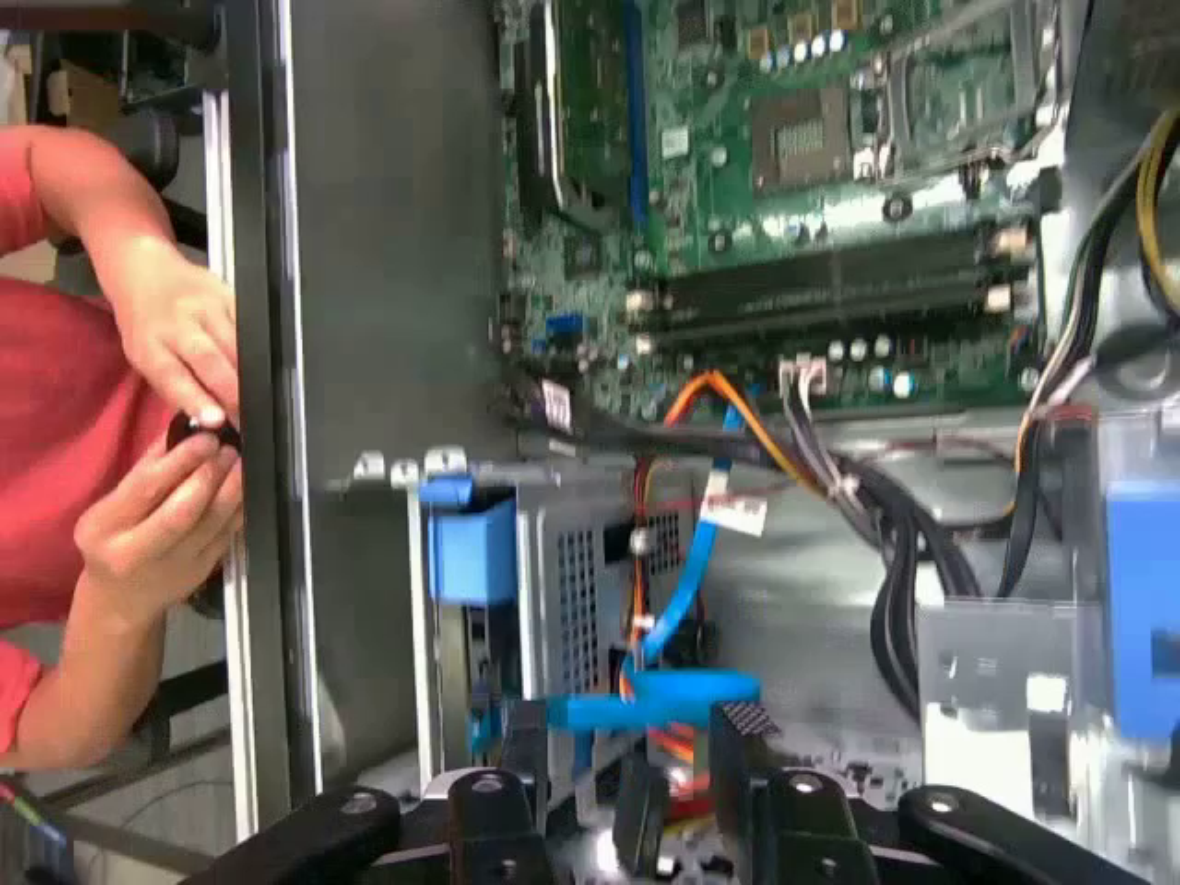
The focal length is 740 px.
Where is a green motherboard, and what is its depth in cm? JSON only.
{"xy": [760, 188], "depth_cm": 32.6}
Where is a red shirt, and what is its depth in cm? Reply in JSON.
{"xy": [80, 415], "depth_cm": 68.9}
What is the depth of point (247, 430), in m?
0.253
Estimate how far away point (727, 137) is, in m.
0.333
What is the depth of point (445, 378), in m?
0.352
